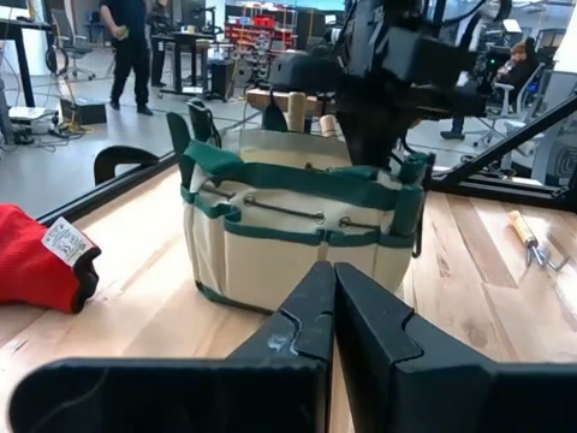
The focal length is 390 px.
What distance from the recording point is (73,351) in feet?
0.999

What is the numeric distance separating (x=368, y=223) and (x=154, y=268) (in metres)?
0.243

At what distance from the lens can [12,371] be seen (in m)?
0.285

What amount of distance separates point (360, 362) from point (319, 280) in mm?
21

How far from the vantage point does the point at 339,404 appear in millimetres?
273

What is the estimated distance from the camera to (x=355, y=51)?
0.332 m

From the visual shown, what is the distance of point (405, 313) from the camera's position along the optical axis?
73 millimetres

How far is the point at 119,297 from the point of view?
36.7 cm

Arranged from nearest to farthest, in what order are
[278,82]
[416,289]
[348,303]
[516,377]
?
[516,377] → [348,303] → [278,82] → [416,289]

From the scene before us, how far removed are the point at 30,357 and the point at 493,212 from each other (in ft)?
2.245

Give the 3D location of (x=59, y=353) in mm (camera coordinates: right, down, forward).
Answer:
(-177, 106, 302)

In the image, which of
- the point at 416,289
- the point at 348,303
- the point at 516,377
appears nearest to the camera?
the point at 516,377

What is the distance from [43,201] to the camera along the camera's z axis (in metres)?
2.636

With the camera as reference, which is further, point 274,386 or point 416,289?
point 416,289

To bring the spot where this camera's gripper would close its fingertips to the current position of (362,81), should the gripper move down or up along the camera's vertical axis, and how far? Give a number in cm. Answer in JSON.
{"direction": "up", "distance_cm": 13.3}

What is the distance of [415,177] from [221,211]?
0.488ft

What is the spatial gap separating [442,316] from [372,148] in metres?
0.189

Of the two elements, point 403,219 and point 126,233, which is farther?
point 126,233

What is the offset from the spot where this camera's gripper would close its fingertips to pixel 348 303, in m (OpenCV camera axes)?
(0.000, -0.001, -0.024)

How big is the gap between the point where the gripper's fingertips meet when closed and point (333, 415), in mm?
196

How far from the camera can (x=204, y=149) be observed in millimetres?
293

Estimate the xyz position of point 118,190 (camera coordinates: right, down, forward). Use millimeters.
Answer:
(-250, -38, 578)

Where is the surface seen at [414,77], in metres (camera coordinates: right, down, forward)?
(0.094, -0.104, 0.287)

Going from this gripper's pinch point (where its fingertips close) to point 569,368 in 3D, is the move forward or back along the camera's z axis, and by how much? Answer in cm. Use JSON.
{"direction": "back", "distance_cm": 7.5}

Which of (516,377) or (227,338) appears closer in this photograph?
(516,377)

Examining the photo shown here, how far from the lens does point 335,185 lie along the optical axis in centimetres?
28.0

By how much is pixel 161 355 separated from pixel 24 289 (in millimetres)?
141
